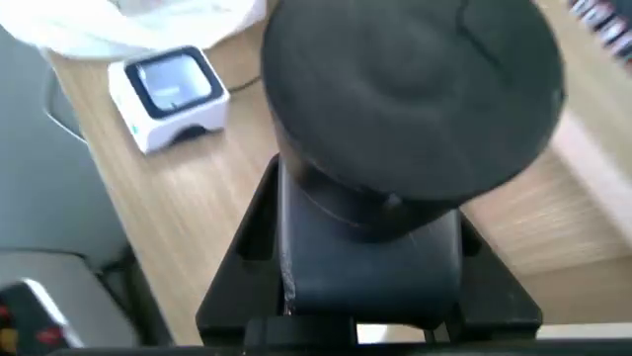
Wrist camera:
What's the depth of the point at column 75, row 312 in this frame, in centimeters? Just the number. 67.2
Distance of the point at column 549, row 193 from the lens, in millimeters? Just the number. 442
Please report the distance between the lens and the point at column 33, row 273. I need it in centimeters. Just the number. 68.8
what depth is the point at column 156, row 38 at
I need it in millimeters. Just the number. 467
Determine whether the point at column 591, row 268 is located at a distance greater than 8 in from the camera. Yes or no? yes
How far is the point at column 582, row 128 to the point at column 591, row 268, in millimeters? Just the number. 266
